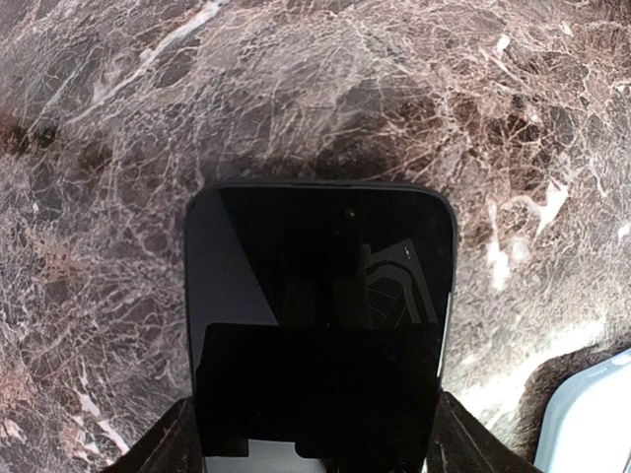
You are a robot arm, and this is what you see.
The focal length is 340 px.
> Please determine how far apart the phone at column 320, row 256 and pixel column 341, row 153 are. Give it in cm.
2.9 centimeters
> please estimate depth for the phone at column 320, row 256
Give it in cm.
9.1 centimeters
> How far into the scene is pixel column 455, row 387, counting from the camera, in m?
0.094 meters
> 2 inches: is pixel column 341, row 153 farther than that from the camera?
yep
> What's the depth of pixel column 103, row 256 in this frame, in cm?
9.6 centimeters
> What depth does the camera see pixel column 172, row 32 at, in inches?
3.6 inches
